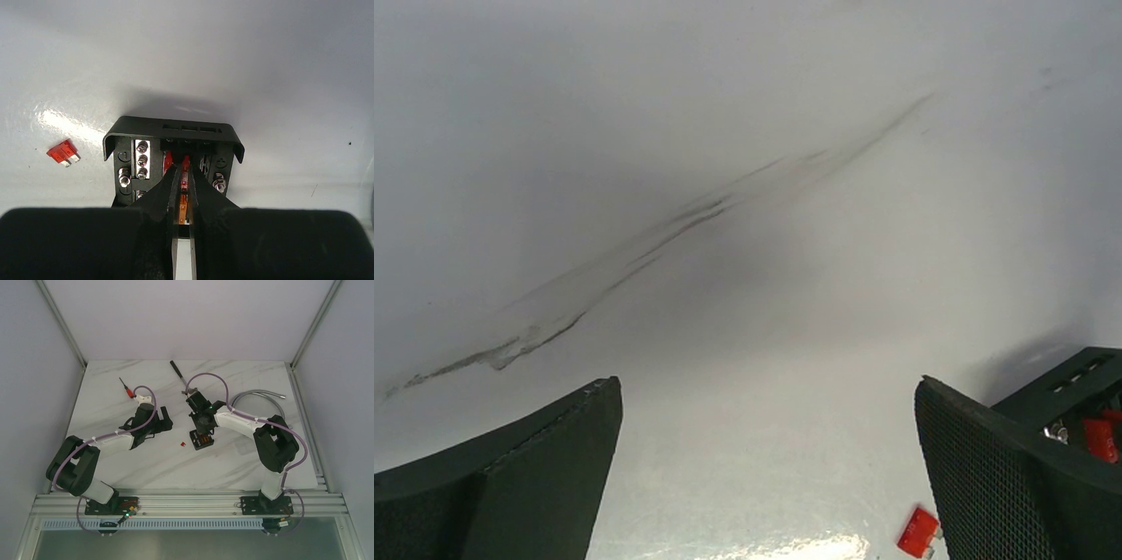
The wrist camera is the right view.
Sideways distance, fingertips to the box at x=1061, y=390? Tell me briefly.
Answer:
137mm to the right, more or less.
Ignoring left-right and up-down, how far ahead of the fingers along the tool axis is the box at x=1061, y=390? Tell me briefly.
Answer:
Something like 42mm.
